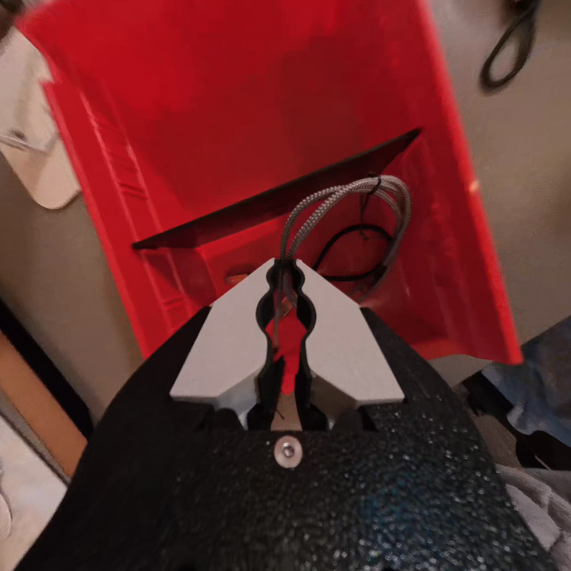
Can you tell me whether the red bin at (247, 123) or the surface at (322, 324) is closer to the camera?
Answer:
The surface at (322, 324)
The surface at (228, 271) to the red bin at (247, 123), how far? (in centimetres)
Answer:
14.4 cm
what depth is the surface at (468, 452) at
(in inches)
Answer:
2.1 in
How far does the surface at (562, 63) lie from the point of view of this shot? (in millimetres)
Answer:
186 mm
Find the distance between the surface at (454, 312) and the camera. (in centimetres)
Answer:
16.2 cm
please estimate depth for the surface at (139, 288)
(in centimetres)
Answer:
16.8 cm
